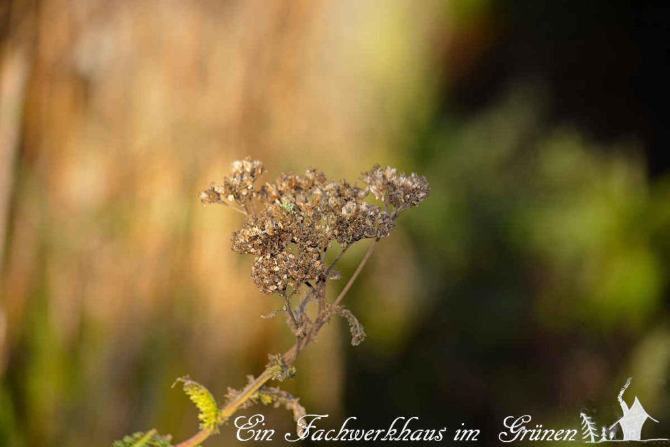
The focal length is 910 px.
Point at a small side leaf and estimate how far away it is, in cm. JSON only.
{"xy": [201, 402], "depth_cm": 22.6}
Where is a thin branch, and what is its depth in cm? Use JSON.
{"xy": [356, 272], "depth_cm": 22.6}
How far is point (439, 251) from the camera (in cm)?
29.5
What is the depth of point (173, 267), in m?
0.296
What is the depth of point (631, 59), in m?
0.296
